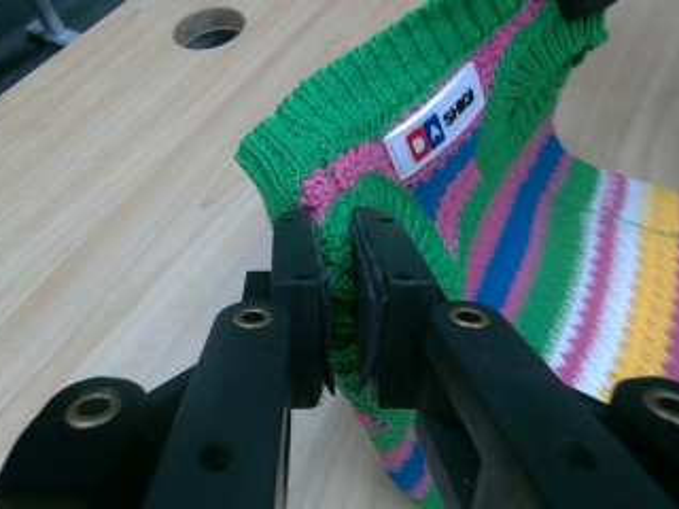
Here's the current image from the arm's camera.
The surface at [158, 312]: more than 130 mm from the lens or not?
yes
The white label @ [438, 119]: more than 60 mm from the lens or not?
yes
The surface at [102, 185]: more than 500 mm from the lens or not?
no
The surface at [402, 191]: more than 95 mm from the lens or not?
yes
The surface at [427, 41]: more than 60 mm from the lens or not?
yes
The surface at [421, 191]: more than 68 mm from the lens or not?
yes
